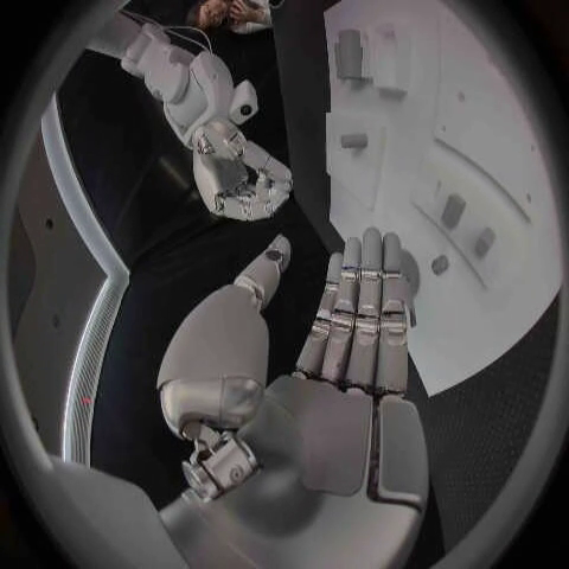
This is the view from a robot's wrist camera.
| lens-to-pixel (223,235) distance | 4.9 ft |
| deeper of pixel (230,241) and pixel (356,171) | Pixel (230,241) |
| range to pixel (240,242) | 4.6 ft |
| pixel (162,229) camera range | 4.4 ft |
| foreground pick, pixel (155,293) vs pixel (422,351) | Pixel (422,351) |
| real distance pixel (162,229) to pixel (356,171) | 5.9 ft |
